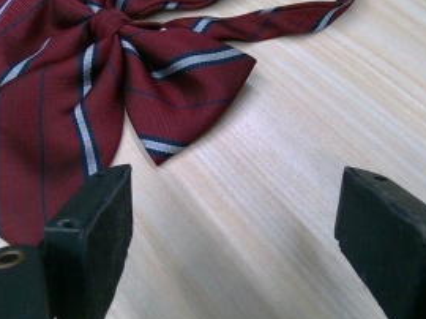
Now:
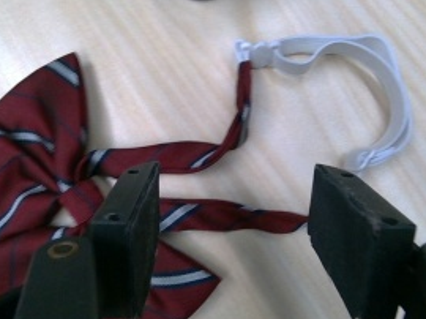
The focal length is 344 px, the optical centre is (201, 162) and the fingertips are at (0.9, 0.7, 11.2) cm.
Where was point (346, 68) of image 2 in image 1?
out of view
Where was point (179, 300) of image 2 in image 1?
[218, 78]
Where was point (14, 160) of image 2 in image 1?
out of view
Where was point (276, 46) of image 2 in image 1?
out of view
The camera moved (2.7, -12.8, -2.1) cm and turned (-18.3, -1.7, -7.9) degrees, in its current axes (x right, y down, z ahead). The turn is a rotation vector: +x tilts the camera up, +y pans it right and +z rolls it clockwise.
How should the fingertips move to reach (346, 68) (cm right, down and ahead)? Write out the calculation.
Match in image 1: out of view, so can't triangulate
Depth: about 15.6 cm
Right of the camera = (x - centre x) * depth / focal length = (346 - 201) * 15.6 / 344 = 6.6 cm
Down from the camera = (y - centre y) * depth / focal length = (68 - 162) * 15.6 / 344 = -4.3 cm
Offset = (right, down, depth) - fingertips = (6.6, -4.3, 15.6) - (0.9, 0.7, 11.2) = (5.7, -5.0, 4.4) cm
Between the fingers? no
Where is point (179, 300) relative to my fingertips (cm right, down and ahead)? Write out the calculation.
Match in image 1: (218, 78)
Lens distortion: small
Without the rotation = (218, 78) rotated by (18.3, 1.7, 7.9) degrees = (253, -49)
Parallax in y = -49 - 300 = -349 px
Pixels from centre = -49 - 162 = -211 px
Depth = (focal length * move down - pixels from centre * move ahead) / parallax = (344 * (-12.8) - (-211) * (-2.1)) / (-349) = (-4403.2 - 443.1) / (-349) = -4846.3 / (-349) = 13.9 cm
Right of the camera = (x - centre x) * depth / focal length = (179 - 201) * 13.9 / 344 = -0.9 cm
Down from the camera = (y - centre y) * depth / focal length = (300 - 162) * 13.9 / 344 = 5.6 cm
Offset = (right, down, depth) - fingertips = (-0.9, 5.6, 13.9) - (0.9, 0.7, 11.2) = (-1.8, 4.9, 2.7) cm
Between the fingers? no
